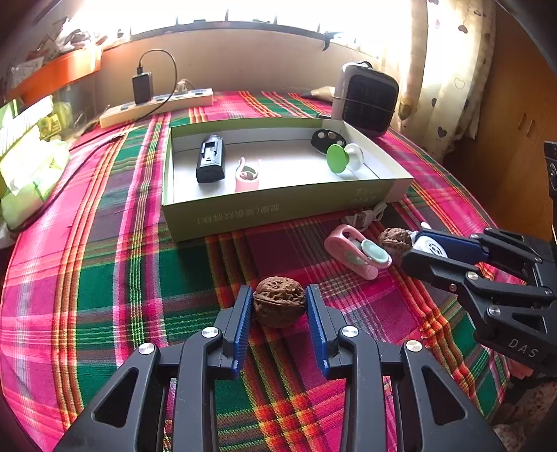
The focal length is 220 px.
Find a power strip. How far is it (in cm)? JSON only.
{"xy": [180, 101], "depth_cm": 32.7}
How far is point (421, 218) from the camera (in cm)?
20.9
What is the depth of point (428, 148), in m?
0.74
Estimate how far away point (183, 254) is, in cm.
14.0
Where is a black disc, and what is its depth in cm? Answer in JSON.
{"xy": [326, 139], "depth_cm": 25.2}
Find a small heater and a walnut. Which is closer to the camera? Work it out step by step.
Small heater: at (365, 99), depth ≈ 28.9 cm
Walnut: at (279, 301), depth ≈ 10.3 cm
Compare the depths: 10.3 < 28.9
Answer: walnut
